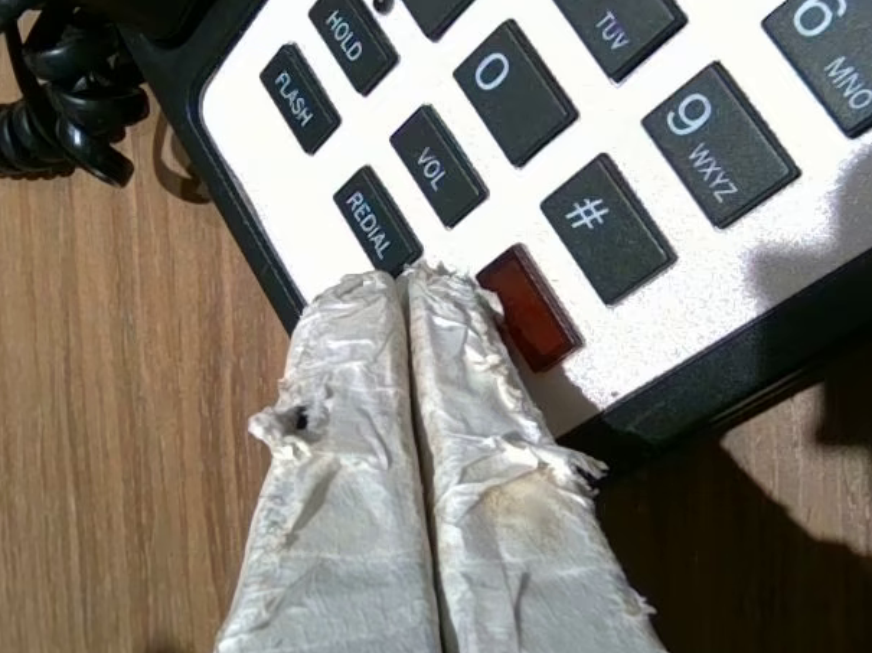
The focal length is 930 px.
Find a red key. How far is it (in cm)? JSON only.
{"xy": [529, 306], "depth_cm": 11.4}
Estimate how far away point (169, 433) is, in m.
0.21
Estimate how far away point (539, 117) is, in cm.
10.9
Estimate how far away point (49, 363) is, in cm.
22.7
